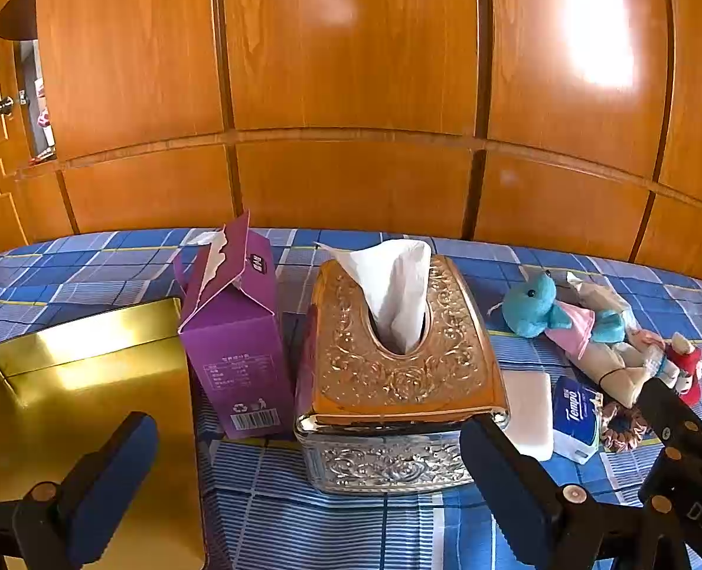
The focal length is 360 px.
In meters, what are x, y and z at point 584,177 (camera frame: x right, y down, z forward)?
(0.407, -0.188, 0.513)

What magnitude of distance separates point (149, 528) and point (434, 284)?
10.79 inches

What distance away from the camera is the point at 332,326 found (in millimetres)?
226

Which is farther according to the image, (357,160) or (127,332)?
(357,160)

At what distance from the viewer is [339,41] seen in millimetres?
427

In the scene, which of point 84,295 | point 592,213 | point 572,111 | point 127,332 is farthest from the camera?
point 592,213

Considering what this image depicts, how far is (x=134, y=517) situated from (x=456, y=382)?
9.56 inches

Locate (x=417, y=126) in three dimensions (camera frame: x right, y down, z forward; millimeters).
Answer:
(102, -233, 495)

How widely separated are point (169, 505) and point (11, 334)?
38.4 cm

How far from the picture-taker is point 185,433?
0.259 metres

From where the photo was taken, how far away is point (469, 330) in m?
0.215

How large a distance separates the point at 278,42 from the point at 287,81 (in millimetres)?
63

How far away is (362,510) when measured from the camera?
0.213 m

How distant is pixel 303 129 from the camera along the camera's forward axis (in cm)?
50.6

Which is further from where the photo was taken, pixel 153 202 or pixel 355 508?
pixel 153 202

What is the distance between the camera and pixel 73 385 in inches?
11.32

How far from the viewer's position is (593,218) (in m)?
0.551
